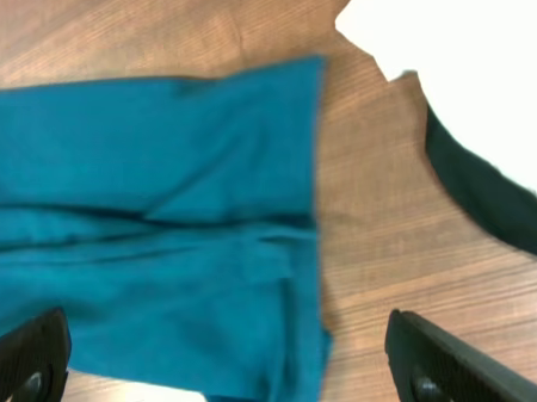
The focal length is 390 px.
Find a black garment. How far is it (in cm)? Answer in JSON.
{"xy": [504, 206], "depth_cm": 22.8}
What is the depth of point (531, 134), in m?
0.210
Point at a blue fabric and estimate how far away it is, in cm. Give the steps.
Pixel: (98, 198)
Edges: (92, 82), (92, 372)
Apparent size = 372 - 82 = 290 px
Actual size ≈ 24.3 cm
Distance from the camera = focal length · actual size / apparent size = 390 · 24.3 / 290 = 32.7 cm
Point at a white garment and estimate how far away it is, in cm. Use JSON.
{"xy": [506, 37], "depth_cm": 20.3}
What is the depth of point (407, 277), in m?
0.253
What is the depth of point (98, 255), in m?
0.307
